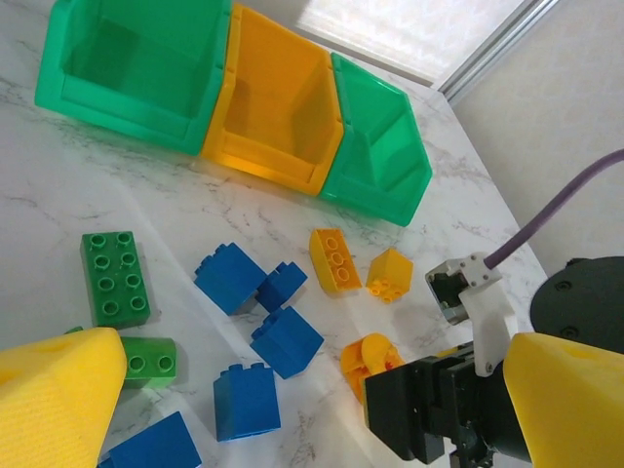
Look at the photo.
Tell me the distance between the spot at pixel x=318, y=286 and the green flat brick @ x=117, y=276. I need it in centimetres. 17.5 centimetres.
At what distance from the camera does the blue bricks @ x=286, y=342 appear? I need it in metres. 0.276 metres.
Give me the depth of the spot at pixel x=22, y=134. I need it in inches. 11.1 inches.
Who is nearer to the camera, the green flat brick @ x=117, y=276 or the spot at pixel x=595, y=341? The spot at pixel x=595, y=341.
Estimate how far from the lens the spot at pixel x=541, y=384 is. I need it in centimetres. 8.4 centimetres.
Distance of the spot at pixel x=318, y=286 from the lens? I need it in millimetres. 358 millimetres.
